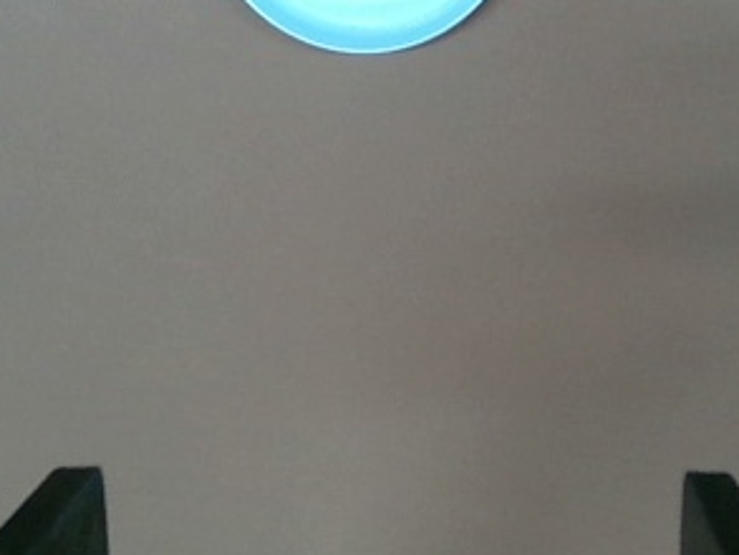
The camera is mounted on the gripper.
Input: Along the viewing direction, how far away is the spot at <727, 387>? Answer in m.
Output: Looks like 0.627 meters.
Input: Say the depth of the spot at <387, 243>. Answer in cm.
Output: Around 62.0 centimeters.
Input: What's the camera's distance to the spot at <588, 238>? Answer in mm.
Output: Looks like 604 millimeters.
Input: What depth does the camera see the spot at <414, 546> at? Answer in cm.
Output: 69.1 centimeters from the camera.
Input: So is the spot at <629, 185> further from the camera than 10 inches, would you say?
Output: yep
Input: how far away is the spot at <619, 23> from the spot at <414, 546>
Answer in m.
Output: ~0.375 meters
